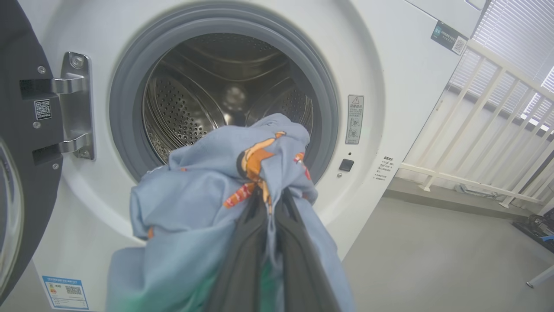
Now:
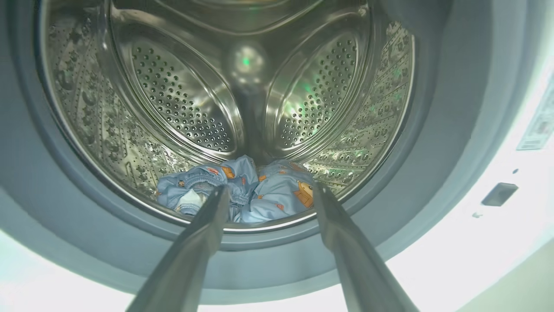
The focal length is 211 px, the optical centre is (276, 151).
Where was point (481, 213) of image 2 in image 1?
[341, 174]
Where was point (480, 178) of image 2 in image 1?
[332, 154]
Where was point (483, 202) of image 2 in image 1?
[339, 168]
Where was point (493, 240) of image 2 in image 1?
[351, 191]
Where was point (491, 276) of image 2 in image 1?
[359, 218]
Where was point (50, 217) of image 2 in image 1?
[140, 159]
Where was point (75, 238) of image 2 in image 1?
[146, 173]
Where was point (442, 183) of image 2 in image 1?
[316, 155]
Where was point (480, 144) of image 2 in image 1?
[324, 137]
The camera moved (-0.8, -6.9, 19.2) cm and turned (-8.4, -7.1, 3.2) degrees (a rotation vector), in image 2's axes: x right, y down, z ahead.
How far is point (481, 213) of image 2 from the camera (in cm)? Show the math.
Same point in image 1: (341, 174)
Lens distortion: too large to triangulate
Depth ≈ 16.6 cm
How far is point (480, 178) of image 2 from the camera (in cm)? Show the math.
Same point in image 1: (332, 154)
Lens distortion: too large to triangulate
Depth ≈ 14.2 cm
